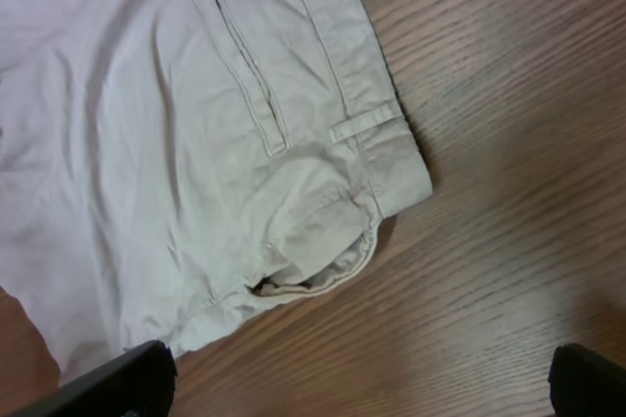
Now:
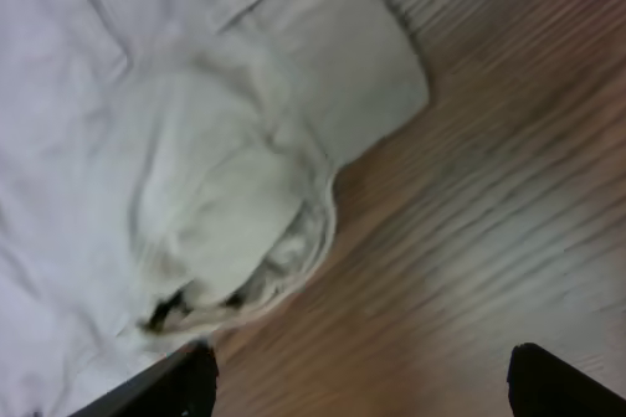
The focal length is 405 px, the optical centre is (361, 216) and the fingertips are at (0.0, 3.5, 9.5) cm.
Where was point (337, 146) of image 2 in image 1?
[385, 208]
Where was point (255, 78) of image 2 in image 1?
[348, 167]
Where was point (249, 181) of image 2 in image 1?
[338, 217]
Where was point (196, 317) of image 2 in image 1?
[284, 289]
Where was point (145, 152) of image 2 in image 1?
[285, 194]
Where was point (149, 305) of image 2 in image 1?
[258, 277]
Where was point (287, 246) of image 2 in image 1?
[346, 256]
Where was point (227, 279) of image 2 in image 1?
[311, 268]
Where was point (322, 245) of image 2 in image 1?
[366, 257]
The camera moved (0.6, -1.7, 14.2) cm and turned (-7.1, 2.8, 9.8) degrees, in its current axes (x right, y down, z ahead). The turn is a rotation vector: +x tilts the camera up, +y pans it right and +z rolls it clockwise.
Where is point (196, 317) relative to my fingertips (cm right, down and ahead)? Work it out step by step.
Match in image 1: (284, 289)
Lens distortion: small
Without the rotation = (284, 289) rotated by (7.1, -2.8, -9.8) degrees = (274, 252)
Disparity in x = 274 - 196 = 78 px
Pixels from centre = 274 - 361 = -87 px
Depth = (focal length * move right - pixels from centre * move ahead) / disparity = (405 * 0.6 - (-87) * 14.2) / 78 = (243 - (-1235.4)) / 78 = 1478.4 / 78 = 19.0 cm
Right of the camera = (x - centre x) * depth / focal length = (196 - 361) * 19.0 / 405 = -7.7 cm
Down from the camera = (y - centre y) * depth / focal length = (317 - 216) * 19.0 / 405 = 4.7 cm
Offset = (right, down, depth) - fingertips = (-7.7, 4.7, 19.0) - (0.0, 3.5, 9.5) = (-7.7, 1.2, 9.5) cm
Would closing now pinch that exact spot? no
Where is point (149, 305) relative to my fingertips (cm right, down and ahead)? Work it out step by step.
Match in image 1: (258, 277)
Lens distortion: small
Without the rotation = (258, 277) rotated by (7.1, -2.8, -9.8) degrees = (246, 245)
Disparity in x = 246 - 149 = 97 px
Pixels from centre = 246 - 361 = -115 px
Depth = (focal length * move right - pixels from centre * move ahead) / disparity = (405 * 0.6 - (-115) * 14.2) / 97 = (243 - (-1633)) / 97 = 1876 / 97 = 19.3 cm
Right of the camera = (x - centre x) * depth / focal length = (149 - 361) * 19.3 / 405 = -10.1 cm
Down from the camera = (y - centre y) * depth / focal length = (305 - 216) * 19.3 / 405 = 4.2 cm
Offset = (right, down, depth) - fingertips = (-10.1, 4.2, 19.3) - (0.0, 3.5, 9.5) = (-10.1, 0.7, 9.8) cm
Would closing now pinch that exact spot? no
